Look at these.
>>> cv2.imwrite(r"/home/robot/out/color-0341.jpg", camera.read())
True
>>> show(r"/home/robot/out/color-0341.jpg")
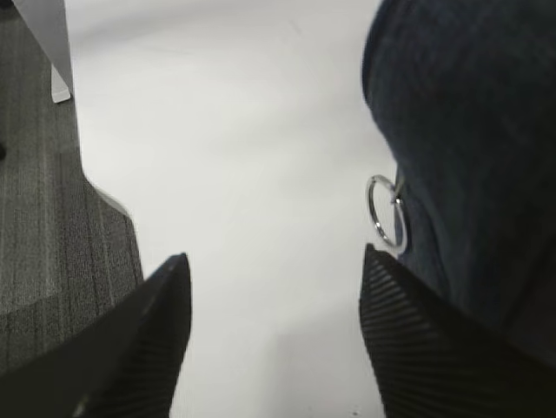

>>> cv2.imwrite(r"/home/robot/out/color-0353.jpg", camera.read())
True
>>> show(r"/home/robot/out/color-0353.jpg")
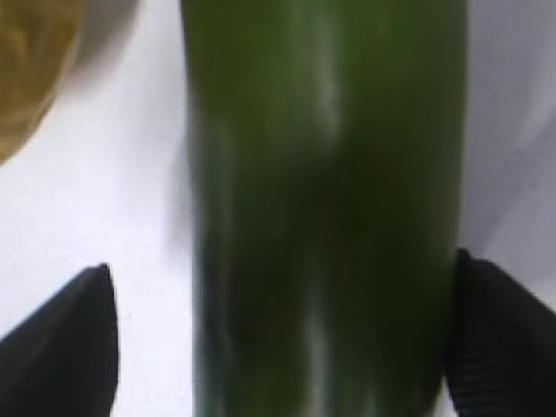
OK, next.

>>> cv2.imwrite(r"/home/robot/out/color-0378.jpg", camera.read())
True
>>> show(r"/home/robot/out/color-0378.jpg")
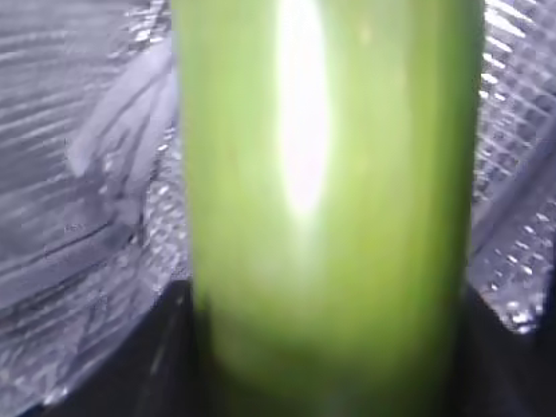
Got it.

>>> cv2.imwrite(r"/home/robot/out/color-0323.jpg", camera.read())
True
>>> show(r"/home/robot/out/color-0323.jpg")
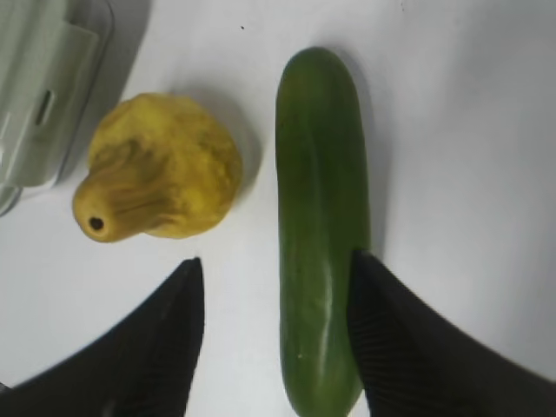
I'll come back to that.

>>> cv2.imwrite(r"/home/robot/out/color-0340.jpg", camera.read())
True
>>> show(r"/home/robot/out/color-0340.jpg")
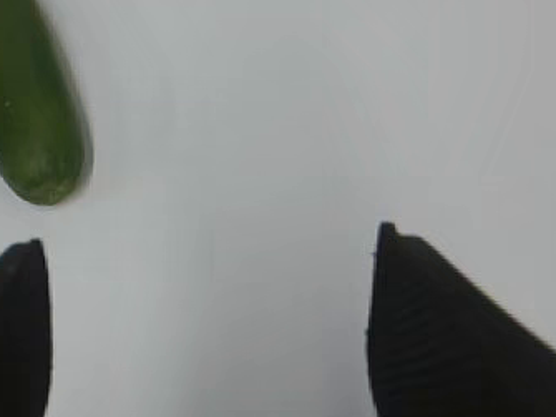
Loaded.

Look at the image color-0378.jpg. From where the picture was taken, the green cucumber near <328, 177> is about 0.075 m away.
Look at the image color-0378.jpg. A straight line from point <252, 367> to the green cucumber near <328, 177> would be 0.029 m long.
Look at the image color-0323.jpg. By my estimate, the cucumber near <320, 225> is 0.182 m from the camera.
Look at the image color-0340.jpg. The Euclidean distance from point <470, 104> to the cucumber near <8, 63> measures 0.223 m.
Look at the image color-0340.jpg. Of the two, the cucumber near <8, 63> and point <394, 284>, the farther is the cucumber near <8, 63>.
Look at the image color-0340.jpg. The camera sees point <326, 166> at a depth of 0.386 m.
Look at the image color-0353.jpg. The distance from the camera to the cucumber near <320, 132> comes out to 0.086 m.
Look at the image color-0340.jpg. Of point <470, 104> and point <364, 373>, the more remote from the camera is point <470, 104>.
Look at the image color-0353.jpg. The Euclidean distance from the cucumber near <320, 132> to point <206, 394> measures 0.051 m.
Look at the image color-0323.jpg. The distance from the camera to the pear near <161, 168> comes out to 0.177 m.
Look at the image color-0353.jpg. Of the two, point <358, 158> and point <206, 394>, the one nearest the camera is point <358, 158>.
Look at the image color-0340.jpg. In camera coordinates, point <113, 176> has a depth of 0.376 m.
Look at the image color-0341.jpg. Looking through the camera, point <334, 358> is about 0.185 m away.
